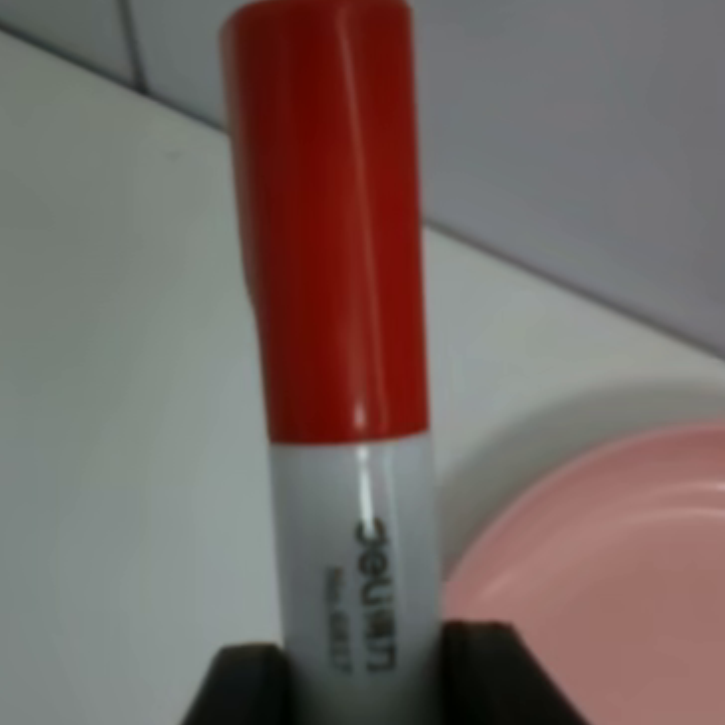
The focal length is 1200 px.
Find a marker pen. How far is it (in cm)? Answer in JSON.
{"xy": [319, 76], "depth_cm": 10.0}
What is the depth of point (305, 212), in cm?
10.2
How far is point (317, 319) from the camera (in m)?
0.103
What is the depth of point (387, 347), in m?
0.105
